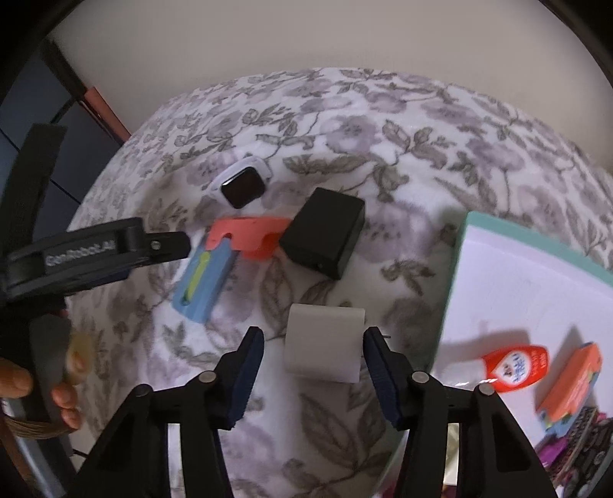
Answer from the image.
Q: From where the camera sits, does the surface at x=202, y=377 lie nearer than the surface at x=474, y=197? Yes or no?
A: yes
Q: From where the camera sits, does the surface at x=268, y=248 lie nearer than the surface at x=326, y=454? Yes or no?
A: no
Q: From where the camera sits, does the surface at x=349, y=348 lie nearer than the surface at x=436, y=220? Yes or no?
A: yes
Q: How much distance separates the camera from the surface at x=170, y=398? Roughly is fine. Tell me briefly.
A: The depth of the surface at x=170, y=398 is 64 millimeters.
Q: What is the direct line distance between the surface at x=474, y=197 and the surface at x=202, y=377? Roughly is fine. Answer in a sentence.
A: The segment joining the surface at x=474, y=197 and the surface at x=202, y=377 has a length of 212 millimeters.
